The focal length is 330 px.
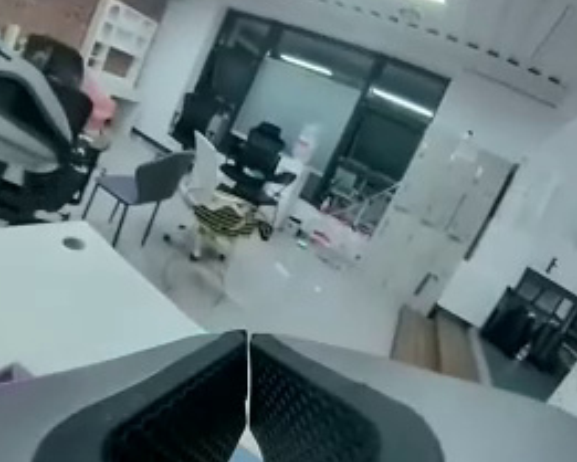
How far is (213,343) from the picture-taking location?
0.345 ft

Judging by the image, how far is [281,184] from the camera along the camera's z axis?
346.0cm

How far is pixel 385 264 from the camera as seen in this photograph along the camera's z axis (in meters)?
3.49

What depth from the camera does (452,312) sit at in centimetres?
329.3

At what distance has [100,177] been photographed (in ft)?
6.24

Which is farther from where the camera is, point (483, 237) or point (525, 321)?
point (483, 237)

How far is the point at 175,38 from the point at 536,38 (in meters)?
4.66

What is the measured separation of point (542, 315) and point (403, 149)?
7.535 feet

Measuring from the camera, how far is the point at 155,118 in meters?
4.61

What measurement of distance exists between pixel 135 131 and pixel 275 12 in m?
2.81

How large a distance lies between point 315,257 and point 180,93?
3053 millimetres

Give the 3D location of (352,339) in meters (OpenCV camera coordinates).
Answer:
(0.482, 0.815, 2.513)

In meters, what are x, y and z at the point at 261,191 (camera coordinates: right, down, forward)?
(-0.301, -0.452, 3.813)

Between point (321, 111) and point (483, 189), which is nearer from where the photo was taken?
point (483, 189)

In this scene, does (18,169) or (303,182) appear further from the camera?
(303,182)

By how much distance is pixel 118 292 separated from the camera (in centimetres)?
65.6

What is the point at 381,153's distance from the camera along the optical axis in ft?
12.69

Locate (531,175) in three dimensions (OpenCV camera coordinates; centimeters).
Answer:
(246.7, -47.1, 300.9)

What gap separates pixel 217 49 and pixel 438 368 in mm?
4770

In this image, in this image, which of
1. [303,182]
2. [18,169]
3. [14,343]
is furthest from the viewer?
[303,182]

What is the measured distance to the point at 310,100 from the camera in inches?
160.51

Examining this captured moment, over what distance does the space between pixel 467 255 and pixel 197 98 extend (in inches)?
150.25

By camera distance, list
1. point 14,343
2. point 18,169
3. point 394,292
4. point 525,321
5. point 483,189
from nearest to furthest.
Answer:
point 14,343, point 18,169, point 525,321, point 483,189, point 394,292
